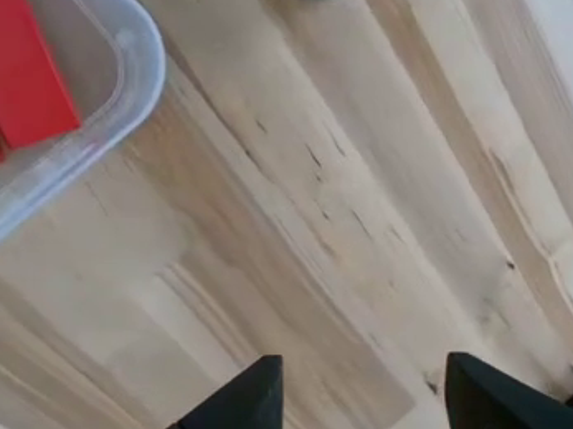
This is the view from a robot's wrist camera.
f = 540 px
Operator: How far should the hand move laterally to line up with the deep red bar located at (25, 124)?
Robot: 13 cm to the left.
Operator: Determine the axial distance between the fingertips and the deep red bar located at (25, 124).
Robot: Approximately 12 cm.
